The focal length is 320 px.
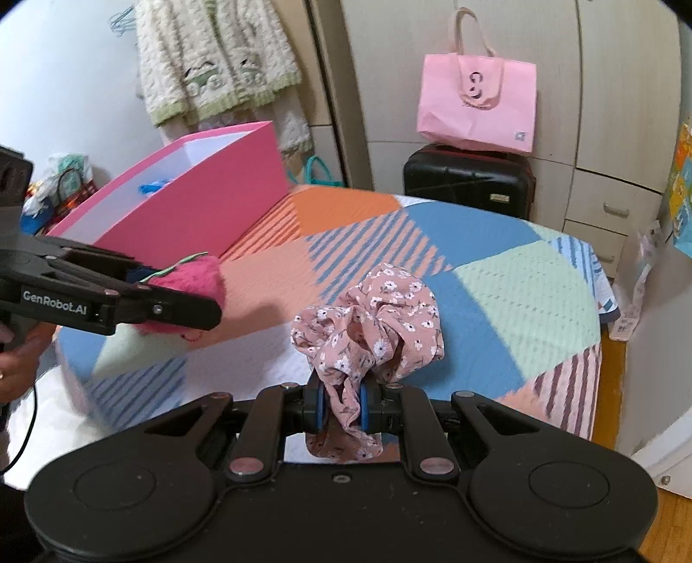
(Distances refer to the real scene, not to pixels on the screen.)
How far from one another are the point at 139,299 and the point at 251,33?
1.147m

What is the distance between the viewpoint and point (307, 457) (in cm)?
17.0

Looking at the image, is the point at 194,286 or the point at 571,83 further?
the point at 571,83

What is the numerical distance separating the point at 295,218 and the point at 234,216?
7.4 centimetres

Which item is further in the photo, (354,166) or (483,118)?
(354,166)

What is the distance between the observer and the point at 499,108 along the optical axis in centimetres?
61.7

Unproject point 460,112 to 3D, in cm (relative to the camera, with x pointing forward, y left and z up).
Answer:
(67.6, -30.6, 47.8)

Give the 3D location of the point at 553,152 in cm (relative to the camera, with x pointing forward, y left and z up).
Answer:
(70.8, -61.6, 43.1)

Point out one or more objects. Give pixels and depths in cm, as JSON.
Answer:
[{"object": "patchwork bedspread", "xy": [519, 277], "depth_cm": 24.8}, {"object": "floral scrunchie", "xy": [372, 329], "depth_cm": 12.4}]

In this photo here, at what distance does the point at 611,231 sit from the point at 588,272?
83.7 centimetres

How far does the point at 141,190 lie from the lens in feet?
1.307

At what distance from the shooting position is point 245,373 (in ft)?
0.747

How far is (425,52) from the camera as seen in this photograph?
27.20 inches

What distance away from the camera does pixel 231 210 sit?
0.344m

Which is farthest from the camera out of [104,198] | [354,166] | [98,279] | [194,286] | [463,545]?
[354,166]

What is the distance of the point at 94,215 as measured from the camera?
339 millimetres

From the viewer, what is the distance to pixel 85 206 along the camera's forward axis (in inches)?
12.74

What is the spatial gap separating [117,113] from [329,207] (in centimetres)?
138.9
